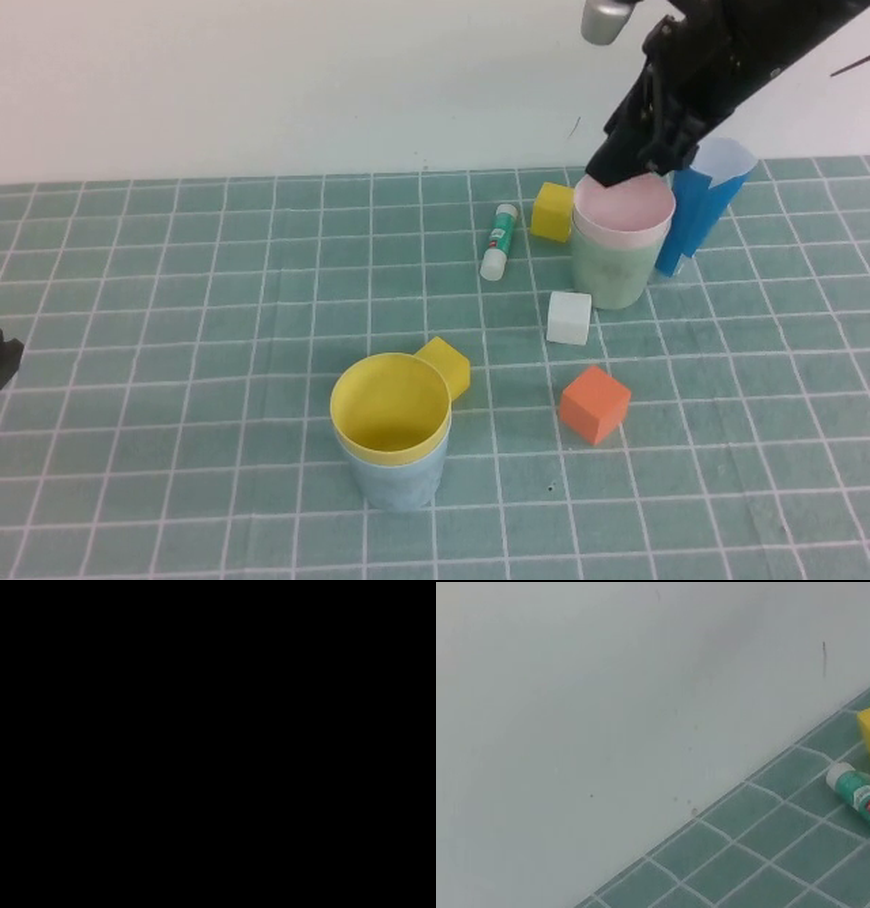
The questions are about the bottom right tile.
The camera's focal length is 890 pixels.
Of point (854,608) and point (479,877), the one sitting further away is point (854,608).
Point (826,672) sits 72.8 cm from the camera.
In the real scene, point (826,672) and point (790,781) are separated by 9.8 cm, point to point.
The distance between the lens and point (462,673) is 56.6 cm.
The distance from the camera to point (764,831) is 65.5 cm.
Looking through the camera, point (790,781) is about 69.3 cm away.
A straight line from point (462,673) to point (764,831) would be 24.6 cm long.
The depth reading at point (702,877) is 63.6 cm.
